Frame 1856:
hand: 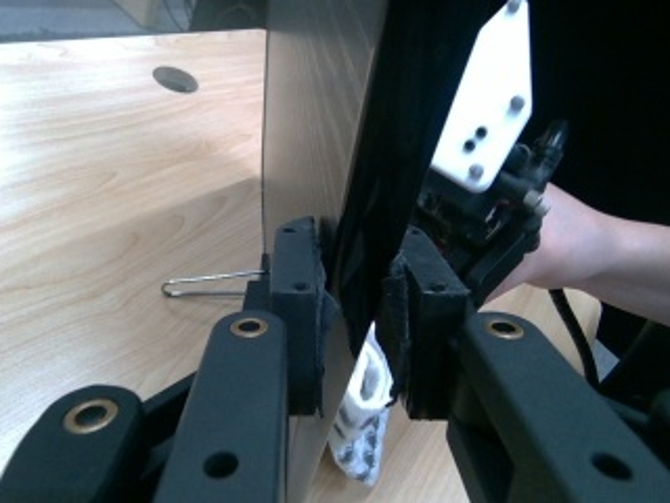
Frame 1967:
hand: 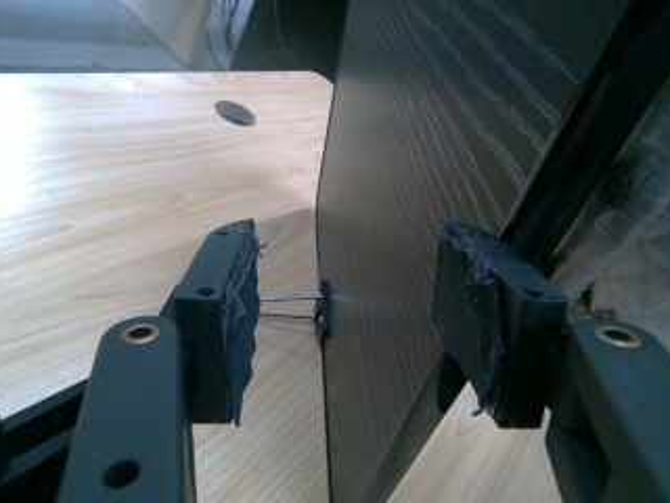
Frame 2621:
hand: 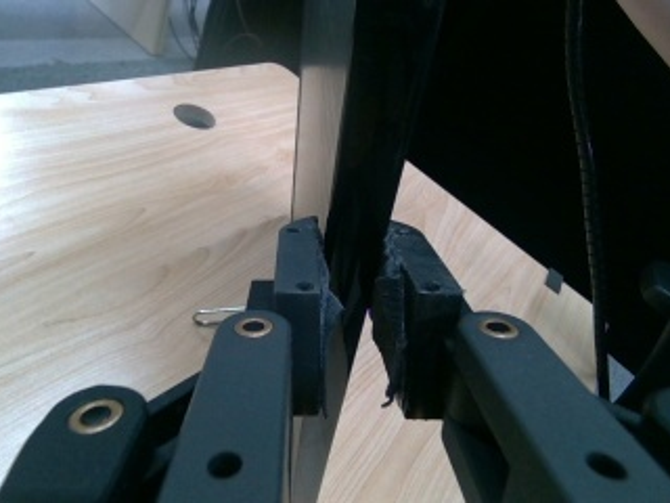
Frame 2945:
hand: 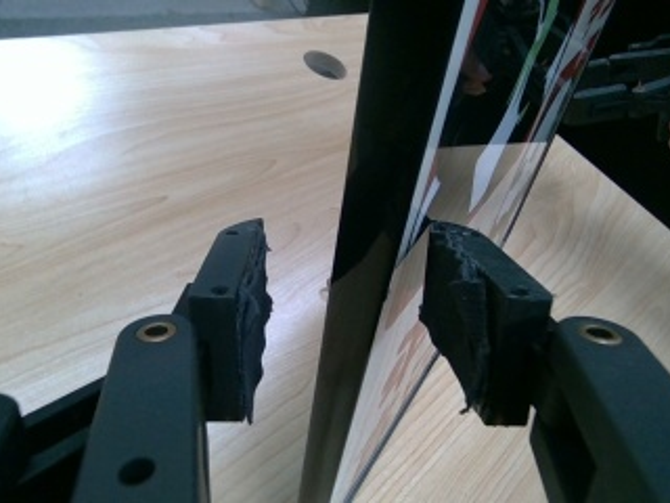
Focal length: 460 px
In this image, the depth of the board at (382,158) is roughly 8 cm.
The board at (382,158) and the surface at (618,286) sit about 44 cm from each other.
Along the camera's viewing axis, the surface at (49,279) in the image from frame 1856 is 27 cm out.
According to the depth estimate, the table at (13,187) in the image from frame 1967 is 30 cm from the camera.
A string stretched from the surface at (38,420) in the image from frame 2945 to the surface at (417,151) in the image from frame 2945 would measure 7 cm.
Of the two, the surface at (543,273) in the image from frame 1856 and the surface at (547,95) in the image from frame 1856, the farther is the surface at (547,95) in the image from frame 1856.
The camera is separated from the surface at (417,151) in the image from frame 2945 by 8 cm.
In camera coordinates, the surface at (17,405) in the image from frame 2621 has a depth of 24 cm.
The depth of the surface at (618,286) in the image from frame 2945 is 44 cm.
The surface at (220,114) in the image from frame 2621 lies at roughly 54 cm from the camera.
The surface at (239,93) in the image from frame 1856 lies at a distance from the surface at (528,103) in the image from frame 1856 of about 41 cm.
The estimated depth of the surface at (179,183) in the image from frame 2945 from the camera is 31 cm.
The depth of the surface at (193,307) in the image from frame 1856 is 31 cm.
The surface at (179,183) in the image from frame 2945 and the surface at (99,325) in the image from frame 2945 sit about 12 cm from each other.
